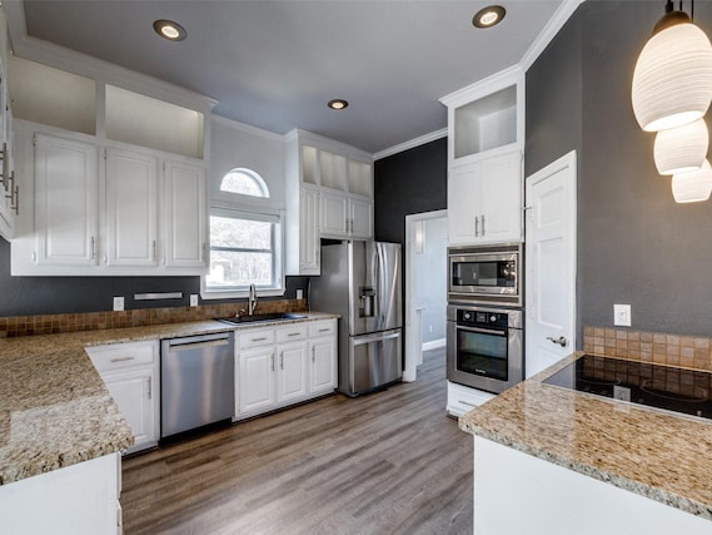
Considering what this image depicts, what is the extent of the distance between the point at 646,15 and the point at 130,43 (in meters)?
3.06

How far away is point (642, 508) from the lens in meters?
0.80

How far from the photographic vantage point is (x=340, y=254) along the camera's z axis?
3894 millimetres

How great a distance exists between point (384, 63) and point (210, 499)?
10.5 ft

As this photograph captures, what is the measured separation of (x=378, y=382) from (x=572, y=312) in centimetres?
239

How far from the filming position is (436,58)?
2650 millimetres

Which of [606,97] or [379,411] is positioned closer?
[606,97]

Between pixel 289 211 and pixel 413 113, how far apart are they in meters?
1.69

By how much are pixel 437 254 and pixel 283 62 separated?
4473 mm

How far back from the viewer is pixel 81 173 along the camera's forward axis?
2.48 meters

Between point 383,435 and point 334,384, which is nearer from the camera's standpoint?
point 383,435

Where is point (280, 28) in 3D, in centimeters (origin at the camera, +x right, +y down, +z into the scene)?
(-50, -156, 226)

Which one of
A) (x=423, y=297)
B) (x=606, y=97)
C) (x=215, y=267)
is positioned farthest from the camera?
(x=423, y=297)

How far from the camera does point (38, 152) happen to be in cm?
230

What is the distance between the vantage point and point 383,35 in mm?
2369

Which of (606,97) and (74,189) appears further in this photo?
(74,189)

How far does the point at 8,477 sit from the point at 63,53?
288 cm

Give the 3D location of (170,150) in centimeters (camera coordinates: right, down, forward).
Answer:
(-176, -110, 323)

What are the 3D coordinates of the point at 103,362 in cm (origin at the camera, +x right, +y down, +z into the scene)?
(-177, 66, 235)

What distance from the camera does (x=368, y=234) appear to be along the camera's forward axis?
15.3 ft

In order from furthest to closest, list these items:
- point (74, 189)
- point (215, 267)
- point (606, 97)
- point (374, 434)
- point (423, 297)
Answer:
point (423, 297) → point (215, 267) → point (374, 434) → point (74, 189) → point (606, 97)

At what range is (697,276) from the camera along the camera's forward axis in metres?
1.65

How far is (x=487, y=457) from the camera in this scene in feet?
3.46
